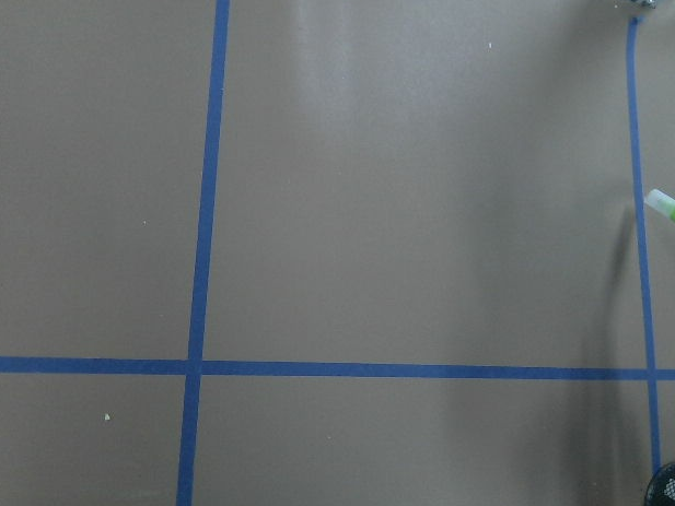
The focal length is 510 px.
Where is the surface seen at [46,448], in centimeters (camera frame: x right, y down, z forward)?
(-18.7, 12.6, 32.6)

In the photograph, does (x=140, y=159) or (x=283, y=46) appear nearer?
(x=140, y=159)

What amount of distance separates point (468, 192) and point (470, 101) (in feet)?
0.278

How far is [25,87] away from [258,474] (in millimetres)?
316

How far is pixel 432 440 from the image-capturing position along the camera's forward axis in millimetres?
395

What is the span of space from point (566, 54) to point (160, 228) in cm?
40.8

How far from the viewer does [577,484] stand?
0.424 metres

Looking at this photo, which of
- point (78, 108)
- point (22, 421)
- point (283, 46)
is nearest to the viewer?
point (22, 421)

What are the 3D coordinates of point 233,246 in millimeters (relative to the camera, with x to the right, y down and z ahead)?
(-77, -5, 377)

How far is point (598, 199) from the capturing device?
0.473m

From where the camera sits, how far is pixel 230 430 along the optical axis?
357 mm

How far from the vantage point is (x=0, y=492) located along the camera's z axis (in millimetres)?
316

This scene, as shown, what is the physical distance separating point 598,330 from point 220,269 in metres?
0.334

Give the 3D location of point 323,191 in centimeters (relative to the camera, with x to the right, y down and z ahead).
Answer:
(-1.1, -4.8, 40.1)

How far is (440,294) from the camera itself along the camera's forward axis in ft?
1.363

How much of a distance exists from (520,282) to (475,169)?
4.14 inches

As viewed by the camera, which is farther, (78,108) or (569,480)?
(569,480)

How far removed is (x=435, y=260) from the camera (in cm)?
41.9

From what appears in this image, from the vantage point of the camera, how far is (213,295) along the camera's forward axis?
368 millimetres

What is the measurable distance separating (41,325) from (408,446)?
0.903 ft

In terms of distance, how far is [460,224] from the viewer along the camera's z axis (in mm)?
430

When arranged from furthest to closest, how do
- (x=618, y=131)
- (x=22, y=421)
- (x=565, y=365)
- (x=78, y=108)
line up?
(x=618, y=131) → (x=565, y=365) → (x=78, y=108) → (x=22, y=421)
